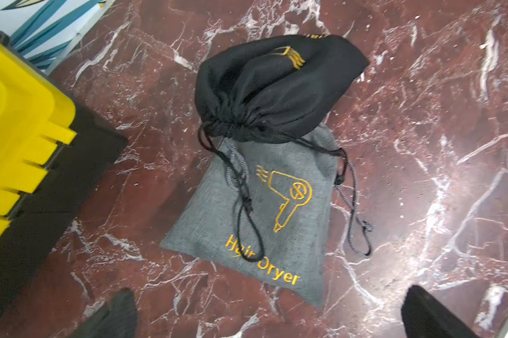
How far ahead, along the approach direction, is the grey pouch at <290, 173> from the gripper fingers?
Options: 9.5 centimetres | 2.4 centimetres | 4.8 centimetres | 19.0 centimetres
19.0 centimetres
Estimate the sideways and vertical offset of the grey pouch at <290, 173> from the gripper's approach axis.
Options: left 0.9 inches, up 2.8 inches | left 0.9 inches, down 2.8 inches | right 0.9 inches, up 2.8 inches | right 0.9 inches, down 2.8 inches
right 0.9 inches, down 2.8 inches
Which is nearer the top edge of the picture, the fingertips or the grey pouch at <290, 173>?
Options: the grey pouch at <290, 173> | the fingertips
the grey pouch at <290, 173>
